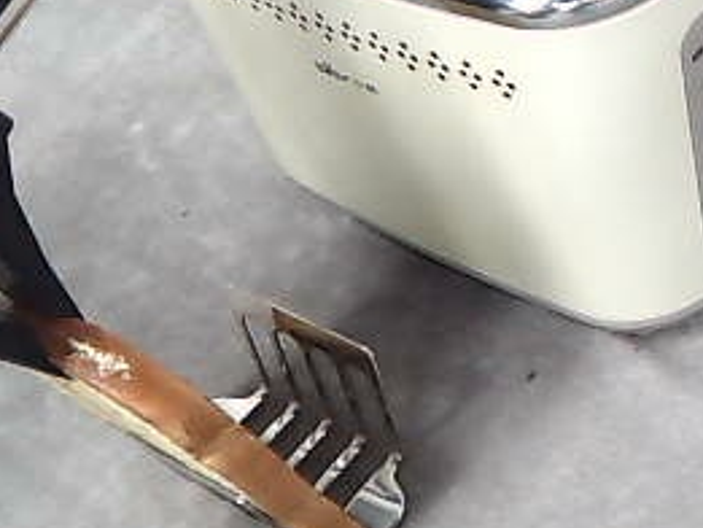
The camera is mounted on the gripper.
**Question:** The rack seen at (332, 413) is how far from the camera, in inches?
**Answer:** 20.1 inches

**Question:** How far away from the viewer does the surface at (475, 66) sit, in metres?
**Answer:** 0.394 metres

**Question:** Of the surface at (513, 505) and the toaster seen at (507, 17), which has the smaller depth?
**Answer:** The toaster seen at (507, 17)

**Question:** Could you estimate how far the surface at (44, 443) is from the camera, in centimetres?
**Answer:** 55.6 centimetres

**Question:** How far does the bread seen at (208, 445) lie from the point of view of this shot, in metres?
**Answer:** 0.390 metres

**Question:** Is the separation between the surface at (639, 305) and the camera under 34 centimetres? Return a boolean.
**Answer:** False

